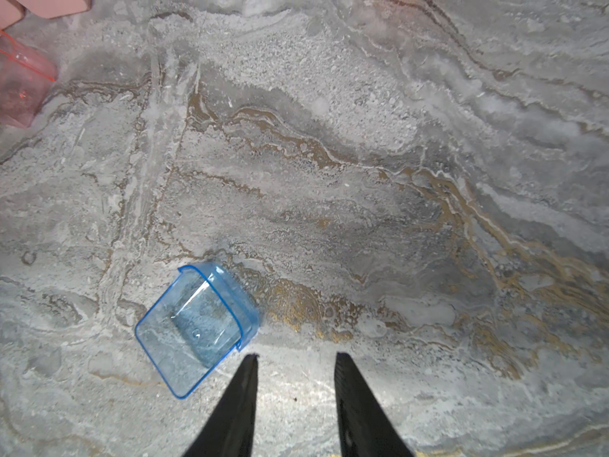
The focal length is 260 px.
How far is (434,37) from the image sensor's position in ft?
0.546

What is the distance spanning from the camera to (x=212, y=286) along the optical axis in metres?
0.167

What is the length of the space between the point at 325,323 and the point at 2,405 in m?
0.257

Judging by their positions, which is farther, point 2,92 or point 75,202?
point 2,92

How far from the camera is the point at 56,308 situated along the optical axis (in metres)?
0.193

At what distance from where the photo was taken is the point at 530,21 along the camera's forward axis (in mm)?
158

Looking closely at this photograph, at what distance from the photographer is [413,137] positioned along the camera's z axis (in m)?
0.163

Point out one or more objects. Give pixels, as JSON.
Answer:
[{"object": "clear blue tray", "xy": [198, 324]}]

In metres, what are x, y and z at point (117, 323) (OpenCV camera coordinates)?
(-0.137, 0.064, 0.184)

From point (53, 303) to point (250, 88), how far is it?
0.216 m

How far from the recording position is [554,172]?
149 millimetres

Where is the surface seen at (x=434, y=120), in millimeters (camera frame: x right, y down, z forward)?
(81, -63, 162)

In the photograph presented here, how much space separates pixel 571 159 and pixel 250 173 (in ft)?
0.633

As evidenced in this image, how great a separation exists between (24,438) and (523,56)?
16.54 inches

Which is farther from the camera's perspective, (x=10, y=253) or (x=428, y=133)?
(x=10, y=253)

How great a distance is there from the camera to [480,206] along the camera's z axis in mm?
154

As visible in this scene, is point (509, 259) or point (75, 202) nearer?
point (509, 259)

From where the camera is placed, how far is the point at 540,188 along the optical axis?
0.150 metres
